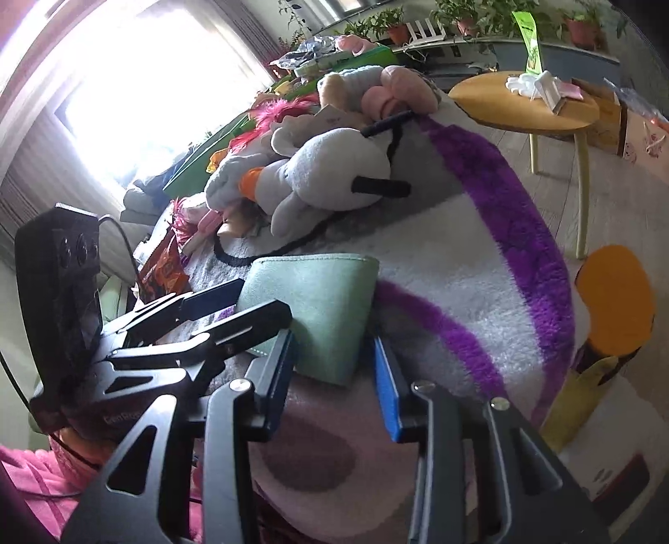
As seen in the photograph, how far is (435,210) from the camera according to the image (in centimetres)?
14.7

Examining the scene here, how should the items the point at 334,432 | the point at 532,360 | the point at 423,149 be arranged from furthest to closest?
the point at 423,149 > the point at 334,432 > the point at 532,360

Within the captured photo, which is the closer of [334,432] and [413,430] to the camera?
[413,430]

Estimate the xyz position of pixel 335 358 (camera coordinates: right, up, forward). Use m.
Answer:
(-0.001, -0.037, 0.109)

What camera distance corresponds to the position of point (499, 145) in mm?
848

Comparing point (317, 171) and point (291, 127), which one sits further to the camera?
point (291, 127)

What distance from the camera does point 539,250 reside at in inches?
3.87

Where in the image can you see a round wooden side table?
(531, 109)

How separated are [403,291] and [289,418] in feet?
0.30

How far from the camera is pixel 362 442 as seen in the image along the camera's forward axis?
9.9 centimetres

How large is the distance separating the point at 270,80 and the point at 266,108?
2747 millimetres

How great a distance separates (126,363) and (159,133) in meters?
2.96

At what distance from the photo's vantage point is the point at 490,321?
0.316 feet

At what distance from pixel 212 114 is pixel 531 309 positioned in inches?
117.99

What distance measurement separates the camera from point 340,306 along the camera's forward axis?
0.387 ft

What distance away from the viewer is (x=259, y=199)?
0.21 meters

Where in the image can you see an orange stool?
[615,301]

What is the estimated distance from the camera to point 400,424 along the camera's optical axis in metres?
0.07

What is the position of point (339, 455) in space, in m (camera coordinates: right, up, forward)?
(0.001, -0.086, 0.100)
